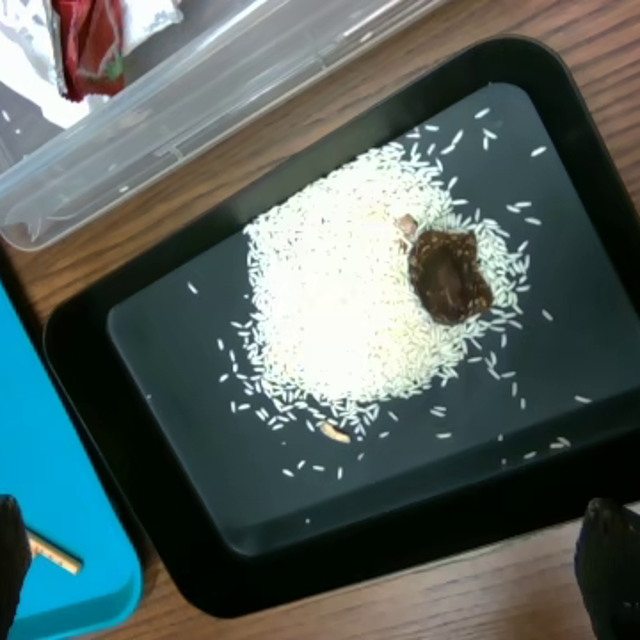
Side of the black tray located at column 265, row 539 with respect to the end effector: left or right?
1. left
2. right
1
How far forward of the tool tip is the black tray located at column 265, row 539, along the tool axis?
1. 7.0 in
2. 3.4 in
1
